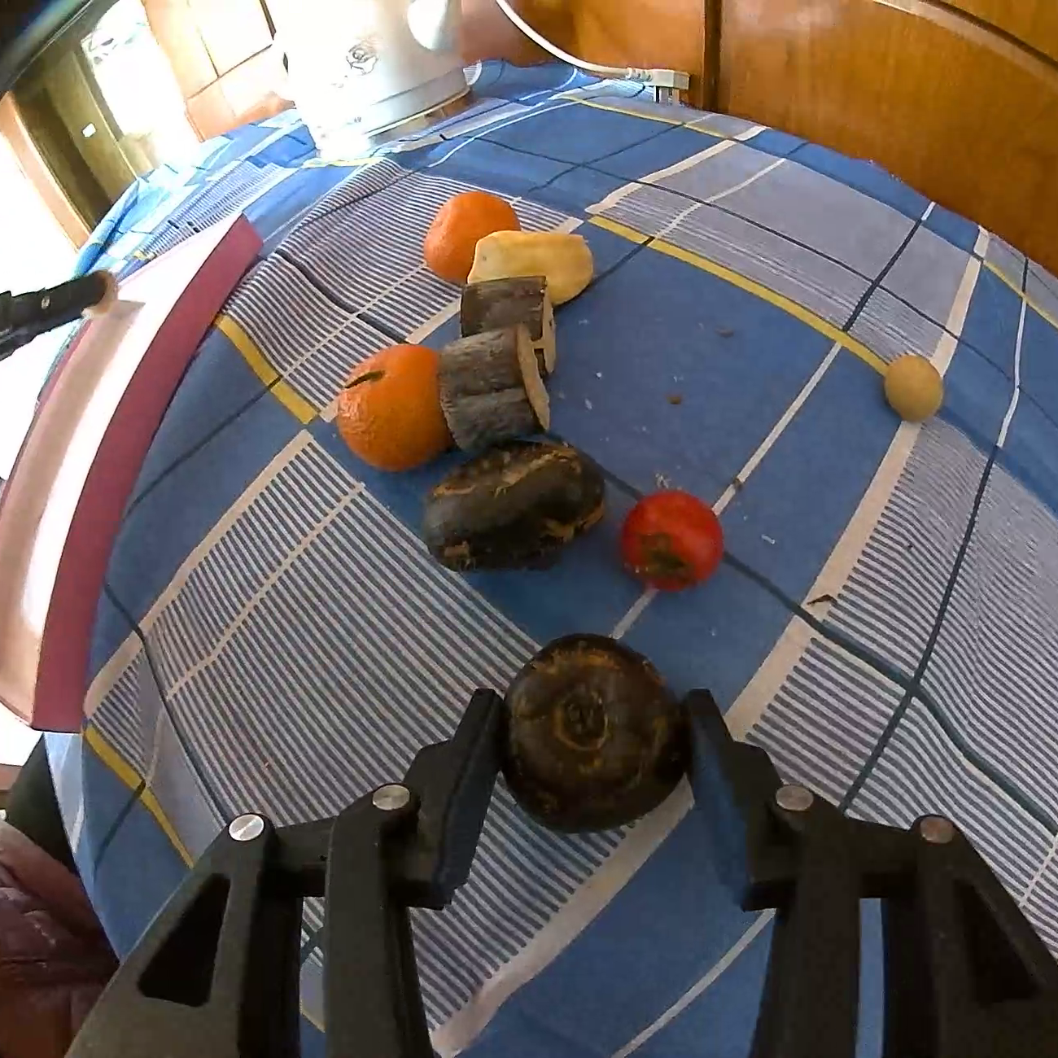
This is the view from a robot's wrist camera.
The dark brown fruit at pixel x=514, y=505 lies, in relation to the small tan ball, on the left side of it in the image.
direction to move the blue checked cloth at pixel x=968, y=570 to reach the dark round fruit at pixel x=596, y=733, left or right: left
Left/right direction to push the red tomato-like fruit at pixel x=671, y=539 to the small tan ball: right.
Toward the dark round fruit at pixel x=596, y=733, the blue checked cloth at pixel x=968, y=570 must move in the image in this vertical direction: down.
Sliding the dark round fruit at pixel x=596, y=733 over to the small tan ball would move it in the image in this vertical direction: up.
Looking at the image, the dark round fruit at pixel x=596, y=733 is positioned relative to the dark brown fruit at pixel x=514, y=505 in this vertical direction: down.
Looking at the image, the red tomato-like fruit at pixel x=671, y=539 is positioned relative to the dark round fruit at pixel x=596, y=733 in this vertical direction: up.
